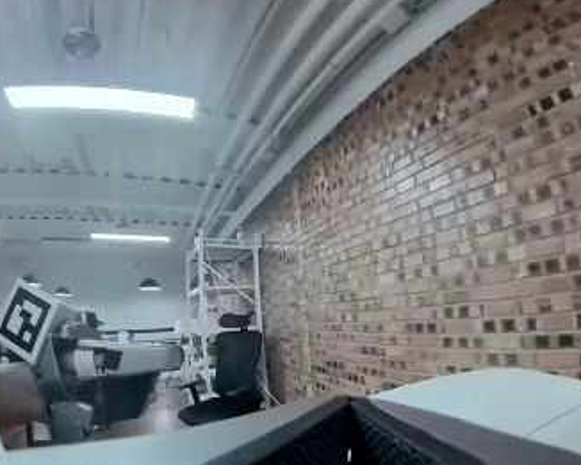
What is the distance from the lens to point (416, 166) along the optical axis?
1.137m

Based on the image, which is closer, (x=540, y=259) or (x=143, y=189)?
(x=540, y=259)

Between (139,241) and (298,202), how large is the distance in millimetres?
3395

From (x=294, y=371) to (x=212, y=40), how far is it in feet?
8.463

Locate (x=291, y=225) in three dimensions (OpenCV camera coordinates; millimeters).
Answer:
(6, -60, 2247)

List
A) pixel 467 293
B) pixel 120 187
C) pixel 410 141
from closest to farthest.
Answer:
pixel 467 293 < pixel 410 141 < pixel 120 187

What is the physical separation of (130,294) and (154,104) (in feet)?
11.613

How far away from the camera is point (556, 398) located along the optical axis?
328mm

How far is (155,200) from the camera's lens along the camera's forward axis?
3.999 meters

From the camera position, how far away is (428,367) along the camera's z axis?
0.944 metres

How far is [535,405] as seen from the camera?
0.339 metres

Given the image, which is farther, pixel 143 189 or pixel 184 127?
pixel 143 189

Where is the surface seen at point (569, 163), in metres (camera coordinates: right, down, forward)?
(0.833, -0.252, 0.551)

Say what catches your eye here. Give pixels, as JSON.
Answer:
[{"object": "cushion", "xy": [519, 399]}]

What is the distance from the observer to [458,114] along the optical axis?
0.949 m

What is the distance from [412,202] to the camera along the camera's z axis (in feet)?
3.741

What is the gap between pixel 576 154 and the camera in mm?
530

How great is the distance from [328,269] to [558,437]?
4.811ft
